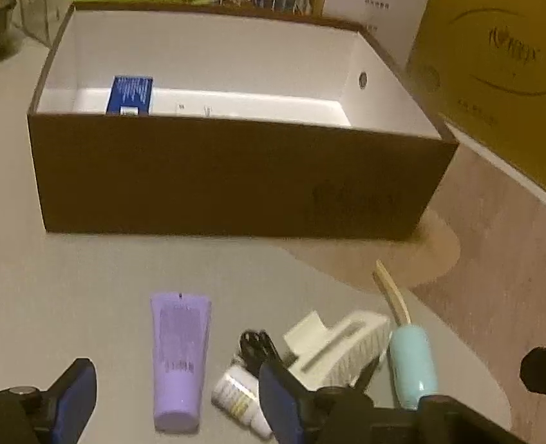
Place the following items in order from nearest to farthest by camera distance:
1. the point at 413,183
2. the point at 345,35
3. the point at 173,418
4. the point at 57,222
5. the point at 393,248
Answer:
1. the point at 173,418
2. the point at 57,222
3. the point at 413,183
4. the point at 393,248
5. the point at 345,35

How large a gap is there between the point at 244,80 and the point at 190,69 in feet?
0.227

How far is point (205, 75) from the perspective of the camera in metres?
0.558

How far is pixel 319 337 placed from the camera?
12.72 inches

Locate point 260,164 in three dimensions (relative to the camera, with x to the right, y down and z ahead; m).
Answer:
(-0.009, -0.043, 0.360)

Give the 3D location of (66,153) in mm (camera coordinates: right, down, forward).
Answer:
(-145, -51, 318)

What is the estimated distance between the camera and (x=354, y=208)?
41.5 centimetres

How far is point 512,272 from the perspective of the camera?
47.1 centimetres

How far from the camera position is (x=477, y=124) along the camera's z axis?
643 millimetres

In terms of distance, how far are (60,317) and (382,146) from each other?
0.907 feet

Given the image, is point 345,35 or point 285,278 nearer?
point 285,278

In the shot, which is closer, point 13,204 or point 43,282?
point 43,282

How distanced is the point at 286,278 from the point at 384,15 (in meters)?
0.359

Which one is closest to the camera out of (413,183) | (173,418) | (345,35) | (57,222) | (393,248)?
(173,418)

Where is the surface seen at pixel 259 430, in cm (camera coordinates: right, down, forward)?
(-0.5, 13.5, 29.3)

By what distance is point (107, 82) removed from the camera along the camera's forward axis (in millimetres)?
535

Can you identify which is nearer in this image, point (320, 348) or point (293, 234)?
point (320, 348)

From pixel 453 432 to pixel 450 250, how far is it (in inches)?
16.13

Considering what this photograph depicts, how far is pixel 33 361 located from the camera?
29.0 centimetres

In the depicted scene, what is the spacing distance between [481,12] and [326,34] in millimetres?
227

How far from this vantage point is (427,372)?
32.5 cm

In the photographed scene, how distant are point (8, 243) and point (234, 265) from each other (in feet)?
0.625

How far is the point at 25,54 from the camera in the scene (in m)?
0.581
